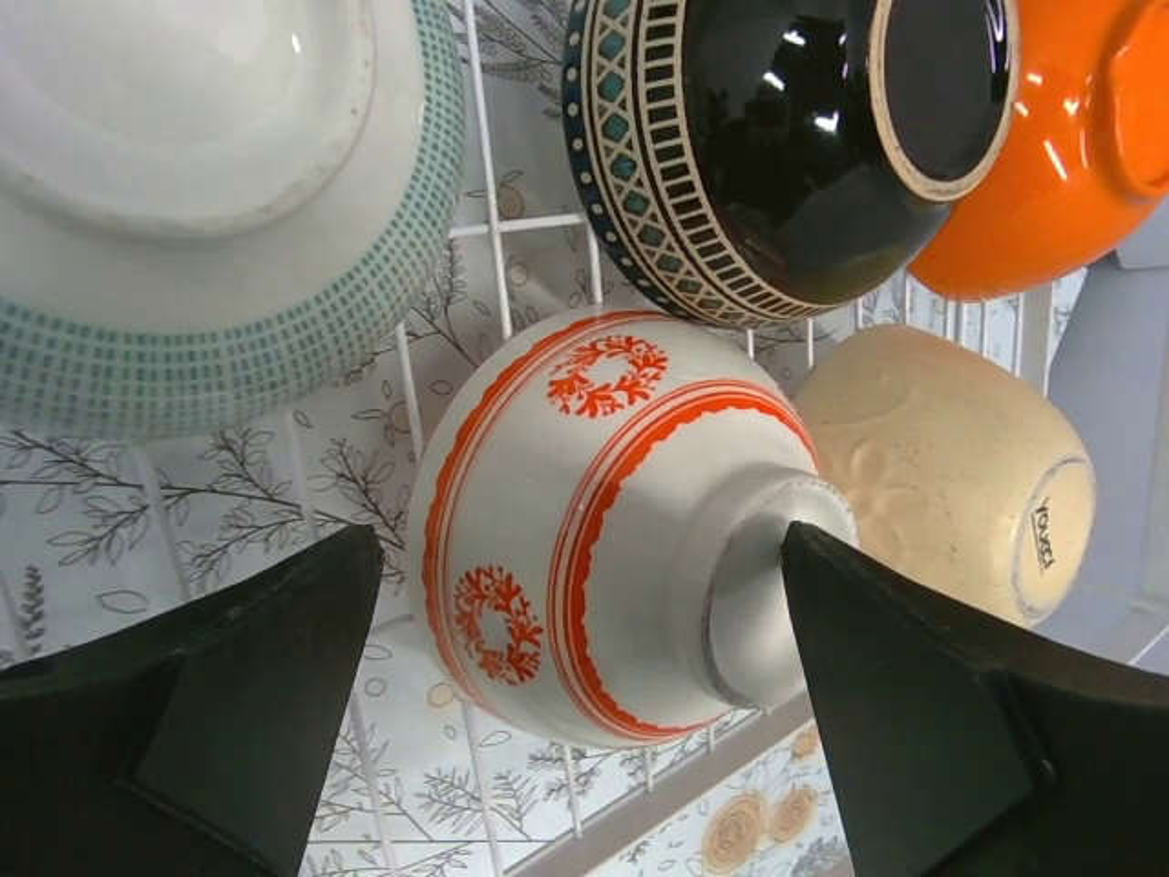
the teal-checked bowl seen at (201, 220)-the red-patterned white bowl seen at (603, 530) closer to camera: teal-checked bowl
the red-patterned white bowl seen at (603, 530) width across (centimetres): 7.9
